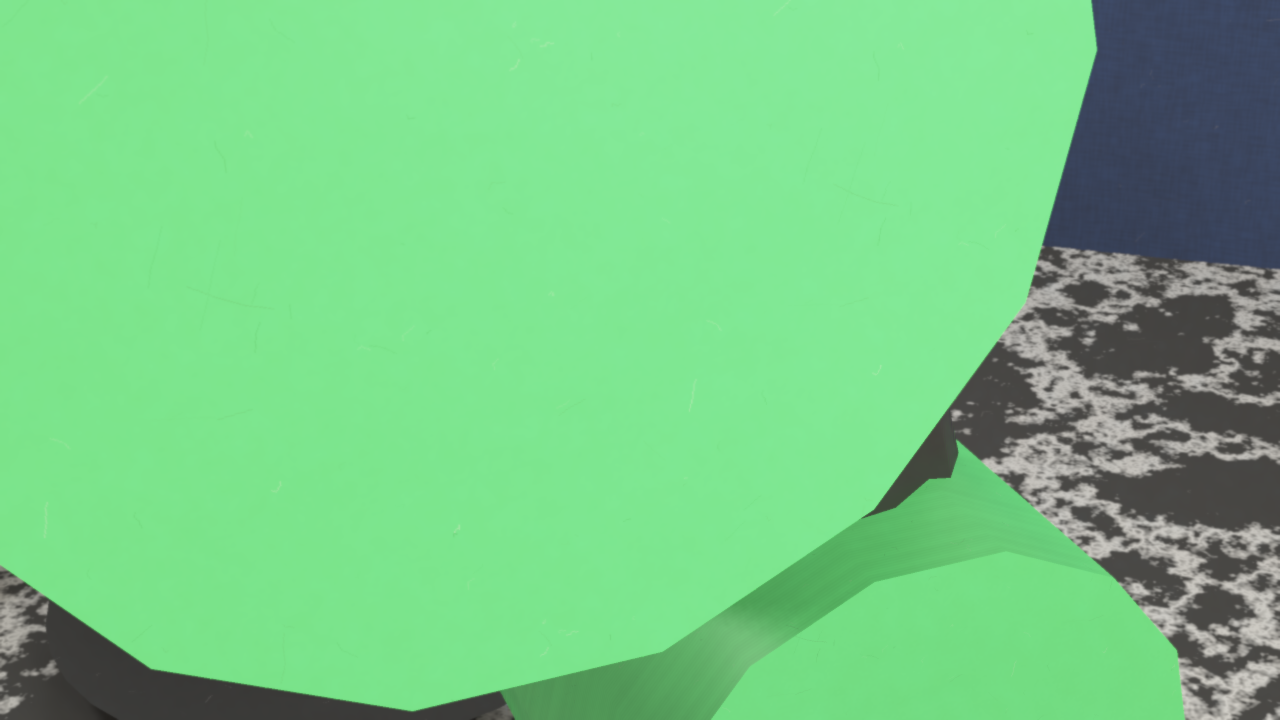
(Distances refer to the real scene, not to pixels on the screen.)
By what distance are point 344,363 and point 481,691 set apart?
1.36 inches

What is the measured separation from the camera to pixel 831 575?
29.4 centimetres

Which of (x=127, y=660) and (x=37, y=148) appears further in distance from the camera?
(x=127, y=660)

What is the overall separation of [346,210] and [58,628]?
537 mm

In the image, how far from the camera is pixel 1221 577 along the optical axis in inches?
26.51

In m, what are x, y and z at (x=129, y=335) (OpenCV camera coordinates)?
(-0.038, -0.002, 0.139)

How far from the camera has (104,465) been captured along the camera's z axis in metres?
0.143

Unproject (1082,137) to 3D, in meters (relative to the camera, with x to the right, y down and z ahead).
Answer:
(0.280, -0.141, 1.193)

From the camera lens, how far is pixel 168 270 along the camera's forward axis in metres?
0.138

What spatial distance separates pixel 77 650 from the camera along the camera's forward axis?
628mm

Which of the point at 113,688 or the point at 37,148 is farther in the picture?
the point at 113,688

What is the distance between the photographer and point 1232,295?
2.916ft

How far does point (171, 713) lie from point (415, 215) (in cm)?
48.7

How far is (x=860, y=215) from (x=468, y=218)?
34 millimetres

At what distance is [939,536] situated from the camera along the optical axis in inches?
11.82

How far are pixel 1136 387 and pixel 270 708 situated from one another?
1.314 feet

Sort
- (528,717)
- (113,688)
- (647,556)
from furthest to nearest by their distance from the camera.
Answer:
1. (113,688)
2. (528,717)
3. (647,556)

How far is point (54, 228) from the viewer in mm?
134

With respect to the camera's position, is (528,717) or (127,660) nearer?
(528,717)

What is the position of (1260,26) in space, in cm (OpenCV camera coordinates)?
(37.1, -19.9, 112.8)

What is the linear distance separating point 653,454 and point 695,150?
2.7 centimetres

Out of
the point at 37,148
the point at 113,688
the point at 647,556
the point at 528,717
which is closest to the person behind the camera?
the point at 37,148

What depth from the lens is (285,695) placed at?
24.39 inches
